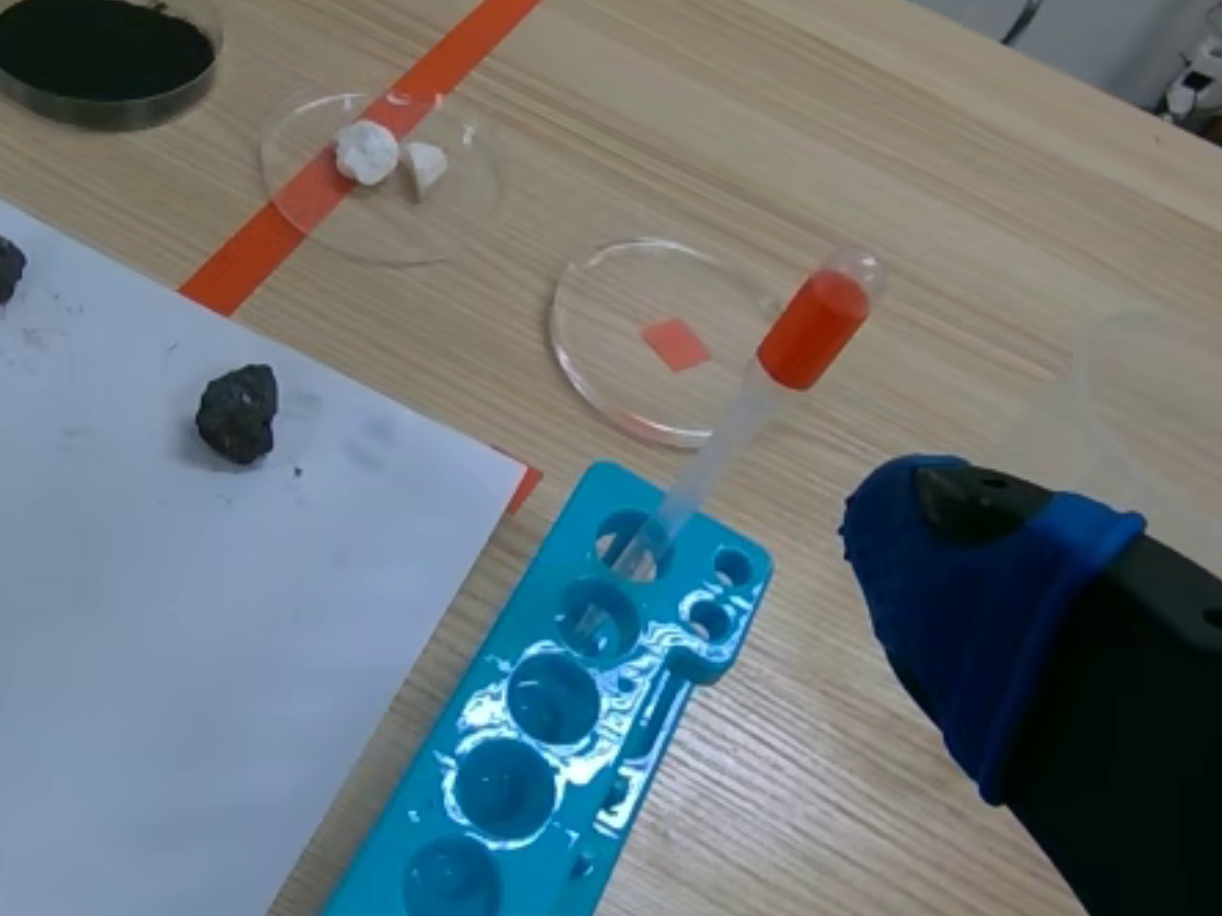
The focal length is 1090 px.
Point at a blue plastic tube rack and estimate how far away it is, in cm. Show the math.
Location: (588, 773)
Edge pixels: (395, 786), (597, 900)
Span in the image = √((597 − 395)² + (900 − 786)²) = 232 px
Physical span ≈ 4.6 cm
Depth = focal length × physical span ÷ span in the image = 1090 × 4.6 ÷ 232 = 21.6 cm
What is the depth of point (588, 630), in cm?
24.1
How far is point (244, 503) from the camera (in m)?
0.316
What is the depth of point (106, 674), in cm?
28.0
